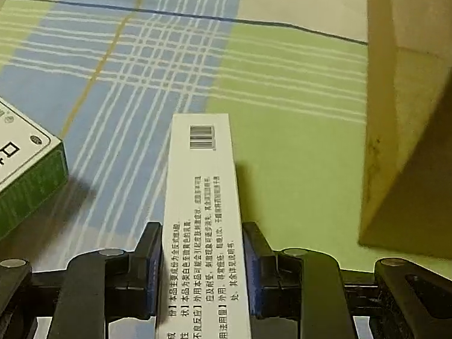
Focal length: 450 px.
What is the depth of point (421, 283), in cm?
7.7
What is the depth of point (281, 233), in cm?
21.0
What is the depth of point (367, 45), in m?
0.294
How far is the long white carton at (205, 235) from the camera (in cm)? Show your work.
True span ≈ 2.2 cm
Endpoints: (162, 235), (242, 235)
Span in pixels = 242 - 162 = 80 px
Distance from the camera = focal length · true span / span in pixels = 450 · 2.2 / 80 = 12.4 cm
